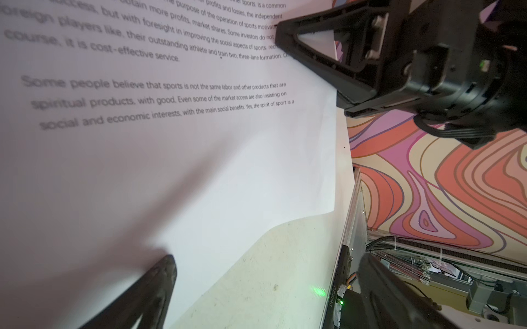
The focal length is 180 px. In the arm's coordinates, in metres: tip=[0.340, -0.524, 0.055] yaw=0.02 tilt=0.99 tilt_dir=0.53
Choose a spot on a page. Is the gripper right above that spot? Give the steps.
Page: at (167, 126)
Spot straight below the gripper: (212, 244)
Offset right in the picture ≈ -0.027 m
Offset up in the picture ≈ 0.068 m
Picture right, in the arm's axes = (cos(yaw), sin(yaw)) = (cos(0.02), sin(0.02)) = (1.000, 0.020)
Picture up, in the arm's axes = (-sin(yaw), cos(yaw)) = (-0.020, 1.000)
Move = offset right × picture right + offset up × picture up = -0.027 × (1.000, 0.020) + 0.068 × (-0.020, 1.000) = (-0.028, 0.067) m
Target = tip + move = (0.340, -0.524) + (-0.028, 0.067) = (0.312, -0.457) m
Length of the move = √((-0.028)² + 0.067²) = 0.073 m
Lined up (within 0.02 m)? 0.073 ≥ 0.02, so no
